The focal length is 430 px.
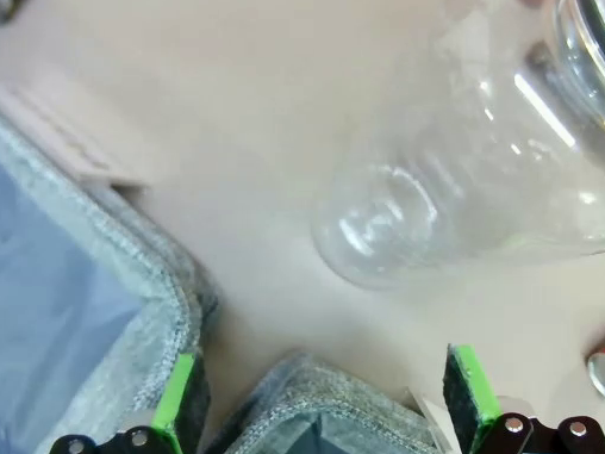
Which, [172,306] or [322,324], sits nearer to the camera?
[172,306]

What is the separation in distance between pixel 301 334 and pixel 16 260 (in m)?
0.185

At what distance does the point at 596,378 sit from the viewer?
0.269m

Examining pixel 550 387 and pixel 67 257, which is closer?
pixel 67 257

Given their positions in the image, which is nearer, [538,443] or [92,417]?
[538,443]

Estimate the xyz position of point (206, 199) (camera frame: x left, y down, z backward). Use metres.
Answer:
(0.058, -0.017, -0.256)

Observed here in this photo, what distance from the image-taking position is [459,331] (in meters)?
0.263

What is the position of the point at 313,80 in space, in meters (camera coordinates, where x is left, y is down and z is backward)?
(-0.007, -0.097, -0.277)

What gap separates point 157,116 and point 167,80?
1.03 inches

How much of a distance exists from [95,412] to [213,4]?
281mm

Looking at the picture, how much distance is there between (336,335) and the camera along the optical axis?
0.828 feet

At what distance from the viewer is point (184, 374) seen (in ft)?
0.383

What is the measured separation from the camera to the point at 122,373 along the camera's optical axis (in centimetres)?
22.8

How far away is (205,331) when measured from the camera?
0.797 feet

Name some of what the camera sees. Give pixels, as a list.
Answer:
- clear plastic bottle [503,132]

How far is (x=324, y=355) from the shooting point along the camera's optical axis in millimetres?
250

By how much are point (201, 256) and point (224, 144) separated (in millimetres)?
70

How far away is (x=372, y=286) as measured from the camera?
26.0 cm
